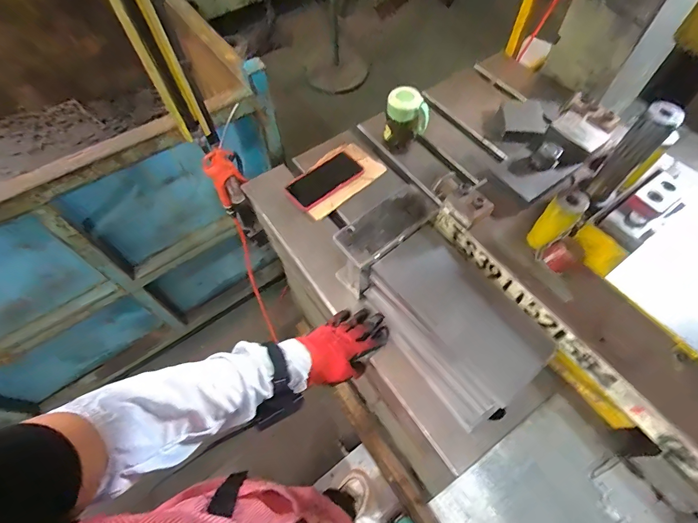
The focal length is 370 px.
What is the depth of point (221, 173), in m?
0.78
